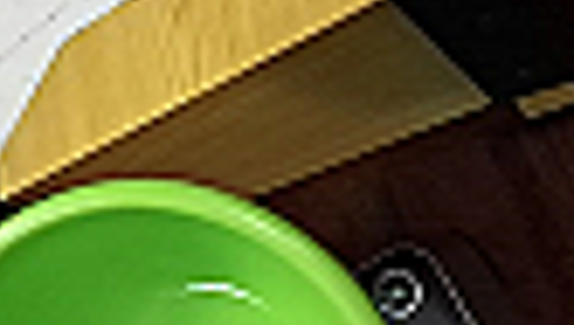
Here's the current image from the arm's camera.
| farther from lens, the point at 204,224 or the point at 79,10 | the point at 79,10 |
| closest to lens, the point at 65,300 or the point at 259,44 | the point at 65,300 |
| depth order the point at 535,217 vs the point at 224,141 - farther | the point at 535,217 |
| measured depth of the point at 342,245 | 107.2 centimeters |
